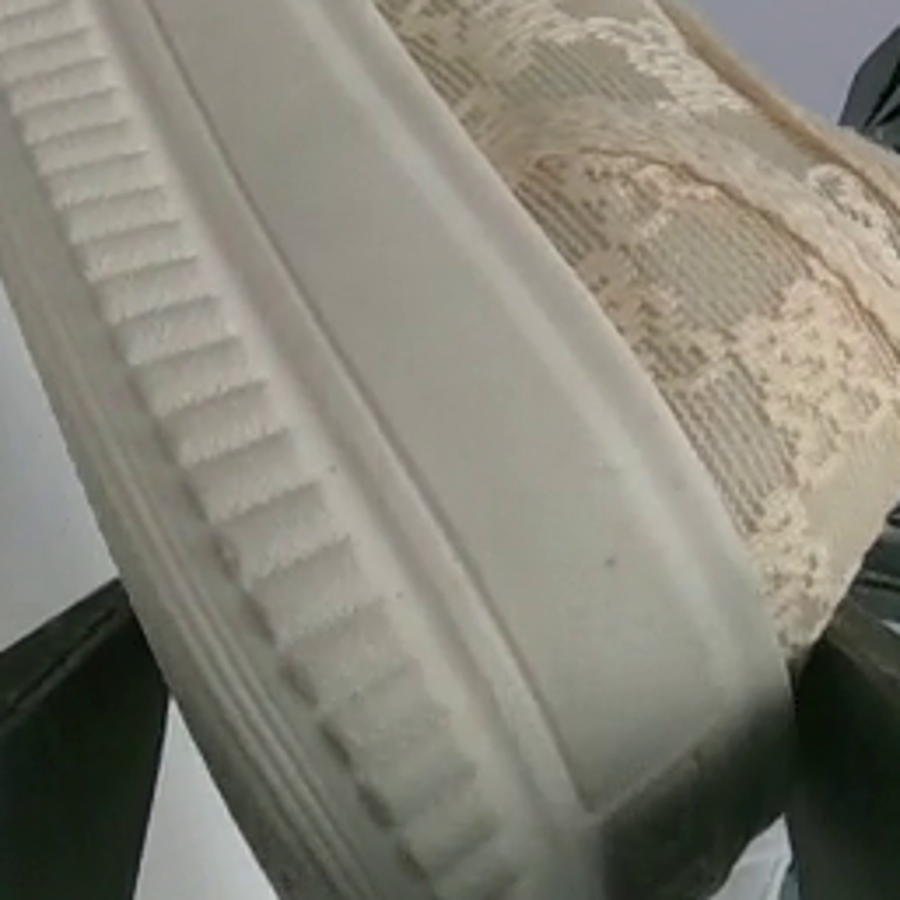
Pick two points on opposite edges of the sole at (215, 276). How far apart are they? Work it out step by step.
Real size ≈ 3.8 cm
Endpoints: (41, 367), (470, 144)
Size in pixels = √((470 − 41)² + (367 − 144)²) = 483 px
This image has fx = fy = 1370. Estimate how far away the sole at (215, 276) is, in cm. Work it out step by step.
Depth = focal length × real size ÷ size in pixels = 1370 × 3.8 ÷ 483 = 10.8 cm
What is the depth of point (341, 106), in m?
0.11
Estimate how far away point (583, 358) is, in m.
0.11
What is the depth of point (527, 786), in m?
0.10
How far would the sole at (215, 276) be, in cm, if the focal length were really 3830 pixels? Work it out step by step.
Depth = focal length × real size ÷ size in pixels = 3830 × 3.8 ÷ 483 = 30.1 cm
